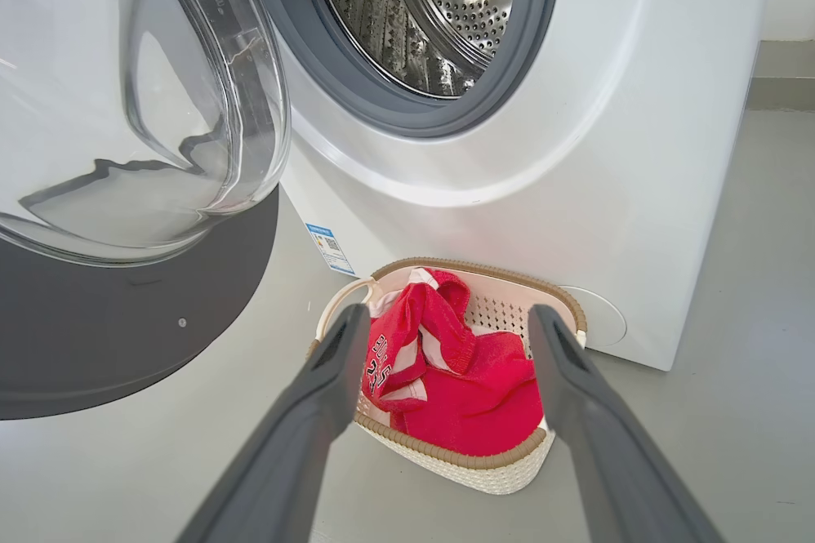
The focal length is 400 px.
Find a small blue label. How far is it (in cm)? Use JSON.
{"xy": [331, 247], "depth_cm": 72.2}
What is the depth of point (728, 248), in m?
0.62
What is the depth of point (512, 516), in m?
0.41
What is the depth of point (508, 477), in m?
0.37
